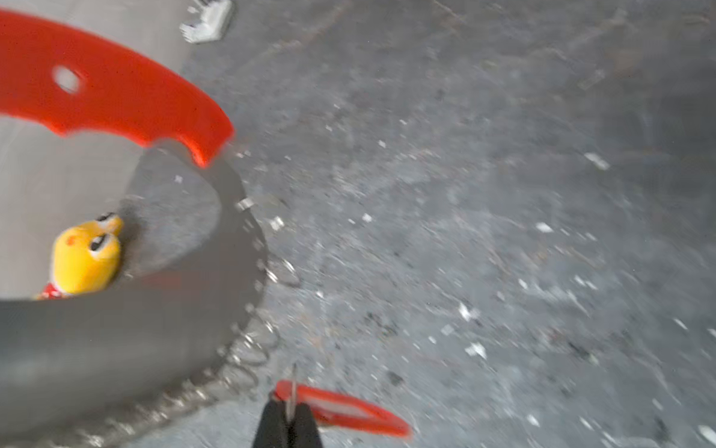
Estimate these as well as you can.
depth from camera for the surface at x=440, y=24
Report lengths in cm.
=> approx. 39.5 cm
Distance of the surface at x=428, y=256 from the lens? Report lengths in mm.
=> approx. 335 mm
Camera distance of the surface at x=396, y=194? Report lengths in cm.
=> approx. 36.5 cm
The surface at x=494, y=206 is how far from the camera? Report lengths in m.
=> approx. 0.320 m
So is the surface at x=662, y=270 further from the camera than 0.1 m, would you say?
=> yes
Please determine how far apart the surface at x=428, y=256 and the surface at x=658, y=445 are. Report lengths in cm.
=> approx. 15.6 cm
